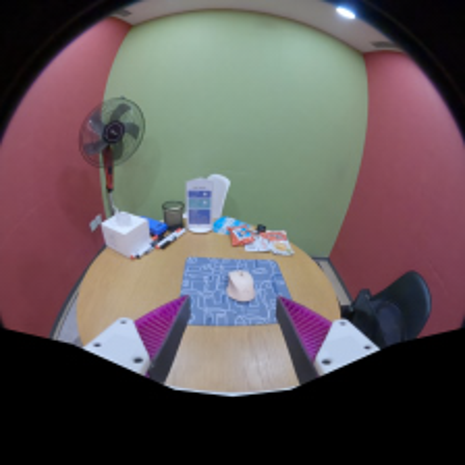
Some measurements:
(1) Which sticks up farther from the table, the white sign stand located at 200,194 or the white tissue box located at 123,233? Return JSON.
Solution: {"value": "white sign stand"}
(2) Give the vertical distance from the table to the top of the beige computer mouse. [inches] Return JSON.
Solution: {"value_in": 1.7}
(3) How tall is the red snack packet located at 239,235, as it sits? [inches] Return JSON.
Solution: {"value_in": 1.2}
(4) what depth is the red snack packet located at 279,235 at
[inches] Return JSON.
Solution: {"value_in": 29.6}
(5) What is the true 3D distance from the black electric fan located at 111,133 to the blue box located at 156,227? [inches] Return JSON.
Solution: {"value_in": 26.0}
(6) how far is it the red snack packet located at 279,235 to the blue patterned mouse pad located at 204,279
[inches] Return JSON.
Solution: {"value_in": 15.4}
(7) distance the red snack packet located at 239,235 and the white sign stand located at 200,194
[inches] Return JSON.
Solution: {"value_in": 8.4}
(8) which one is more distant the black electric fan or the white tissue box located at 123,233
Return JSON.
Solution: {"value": "black electric fan"}
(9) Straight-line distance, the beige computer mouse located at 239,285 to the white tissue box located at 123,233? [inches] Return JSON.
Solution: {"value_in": 14.7}
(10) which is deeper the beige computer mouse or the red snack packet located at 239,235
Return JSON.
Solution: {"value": "red snack packet"}
